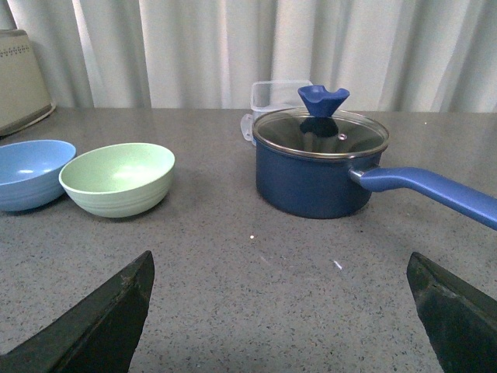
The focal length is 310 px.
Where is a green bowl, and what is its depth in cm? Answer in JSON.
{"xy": [119, 180], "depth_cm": 43.6}
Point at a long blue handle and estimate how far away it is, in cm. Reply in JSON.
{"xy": [468, 201], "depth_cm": 24.2}
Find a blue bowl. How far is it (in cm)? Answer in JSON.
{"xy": [32, 165], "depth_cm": 45.8}
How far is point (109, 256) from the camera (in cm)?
32.7
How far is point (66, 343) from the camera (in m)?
0.06
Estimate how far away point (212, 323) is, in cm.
25.7
